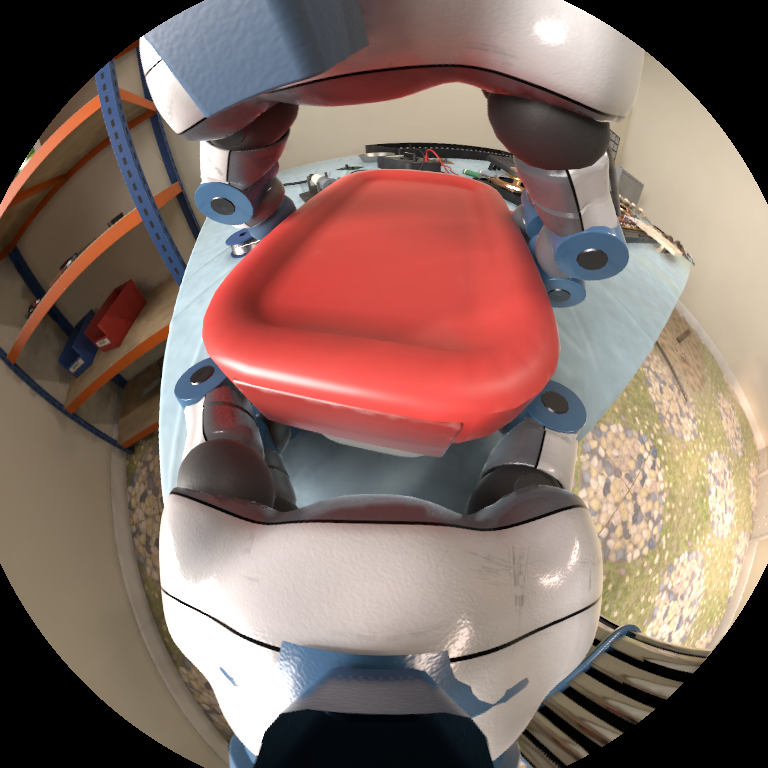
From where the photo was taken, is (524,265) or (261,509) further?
(524,265)

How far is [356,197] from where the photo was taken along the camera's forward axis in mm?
103

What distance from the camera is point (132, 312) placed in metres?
0.58

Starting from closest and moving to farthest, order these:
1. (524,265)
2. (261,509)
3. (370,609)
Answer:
(370,609) → (261,509) → (524,265)

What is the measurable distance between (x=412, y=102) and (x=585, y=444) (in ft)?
5.11

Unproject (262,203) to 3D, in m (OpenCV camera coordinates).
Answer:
(-0.046, -0.068, 0.072)

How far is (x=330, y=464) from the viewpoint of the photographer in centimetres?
11.3

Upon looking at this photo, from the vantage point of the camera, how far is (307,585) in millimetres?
24

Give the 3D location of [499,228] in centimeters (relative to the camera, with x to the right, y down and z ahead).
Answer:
(4.3, -5.8, 7.7)

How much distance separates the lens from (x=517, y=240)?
0.07 meters

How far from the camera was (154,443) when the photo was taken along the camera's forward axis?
819 mm

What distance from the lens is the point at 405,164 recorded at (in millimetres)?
379

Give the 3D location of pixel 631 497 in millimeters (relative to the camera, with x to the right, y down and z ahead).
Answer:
(995, 456, 605)

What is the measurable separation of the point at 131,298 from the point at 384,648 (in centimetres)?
112.0

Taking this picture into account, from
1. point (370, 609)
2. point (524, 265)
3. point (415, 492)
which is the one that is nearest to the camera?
point (370, 609)

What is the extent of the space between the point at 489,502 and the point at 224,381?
0.08 m

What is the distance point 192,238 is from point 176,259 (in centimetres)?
41.7

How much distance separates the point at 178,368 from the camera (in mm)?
152

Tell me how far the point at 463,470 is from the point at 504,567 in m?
0.08

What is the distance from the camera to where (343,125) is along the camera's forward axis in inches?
23.86

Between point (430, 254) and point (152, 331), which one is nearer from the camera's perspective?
point (430, 254)

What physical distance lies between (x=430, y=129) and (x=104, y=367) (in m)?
1.60

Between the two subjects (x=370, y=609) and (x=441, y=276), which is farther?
(x=441, y=276)
